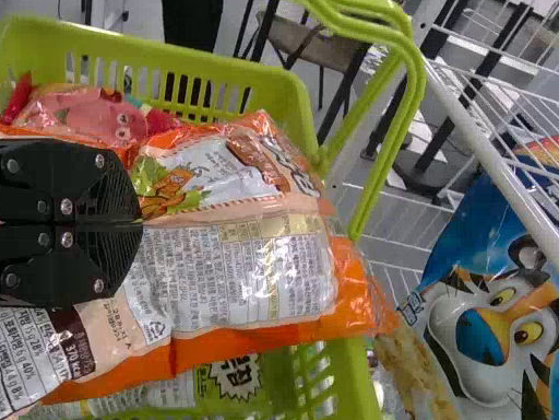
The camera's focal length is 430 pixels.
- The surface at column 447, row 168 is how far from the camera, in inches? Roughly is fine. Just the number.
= 97
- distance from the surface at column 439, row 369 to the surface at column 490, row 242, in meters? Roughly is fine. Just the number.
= 0.13
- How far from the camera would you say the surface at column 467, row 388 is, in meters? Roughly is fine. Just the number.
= 0.37
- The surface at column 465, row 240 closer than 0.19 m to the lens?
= no
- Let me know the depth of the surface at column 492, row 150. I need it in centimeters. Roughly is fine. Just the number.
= 27
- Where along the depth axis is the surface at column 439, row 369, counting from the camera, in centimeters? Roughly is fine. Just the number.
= 40
